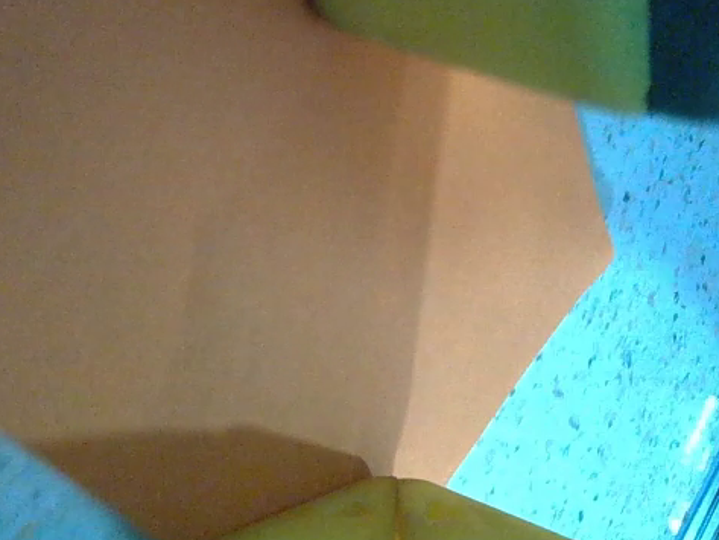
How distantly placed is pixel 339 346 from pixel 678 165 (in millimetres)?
111

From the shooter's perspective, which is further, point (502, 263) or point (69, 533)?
point (502, 263)

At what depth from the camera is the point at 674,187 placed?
14.7cm

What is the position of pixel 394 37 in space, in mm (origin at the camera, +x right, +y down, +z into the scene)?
(4, -24, 61)

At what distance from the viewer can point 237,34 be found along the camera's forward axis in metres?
0.07

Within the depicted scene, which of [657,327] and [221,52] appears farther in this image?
[657,327]

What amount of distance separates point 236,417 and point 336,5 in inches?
1.93

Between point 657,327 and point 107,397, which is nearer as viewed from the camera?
point 107,397

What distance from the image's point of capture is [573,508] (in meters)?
0.14

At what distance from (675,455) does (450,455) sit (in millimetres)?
124

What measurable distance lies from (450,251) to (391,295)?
1.4 centimetres

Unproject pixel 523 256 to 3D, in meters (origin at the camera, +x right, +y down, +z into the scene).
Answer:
(0.030, -0.002, 0.108)

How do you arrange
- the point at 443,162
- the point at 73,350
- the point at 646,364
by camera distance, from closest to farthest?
the point at 73,350, the point at 443,162, the point at 646,364

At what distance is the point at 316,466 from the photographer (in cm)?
8.3

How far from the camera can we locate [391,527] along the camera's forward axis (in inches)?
2.95

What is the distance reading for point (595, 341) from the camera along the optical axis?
0.437 feet

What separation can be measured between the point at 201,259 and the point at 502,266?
0.187 ft

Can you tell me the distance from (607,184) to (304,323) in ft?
0.26

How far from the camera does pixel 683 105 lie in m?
0.05

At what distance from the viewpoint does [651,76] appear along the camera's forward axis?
0.150 ft

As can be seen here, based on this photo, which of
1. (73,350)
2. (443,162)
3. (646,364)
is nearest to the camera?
(73,350)

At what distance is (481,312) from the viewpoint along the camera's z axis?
4.03 inches

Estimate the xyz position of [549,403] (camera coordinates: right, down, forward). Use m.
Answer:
(0.041, 0.029, 0.124)
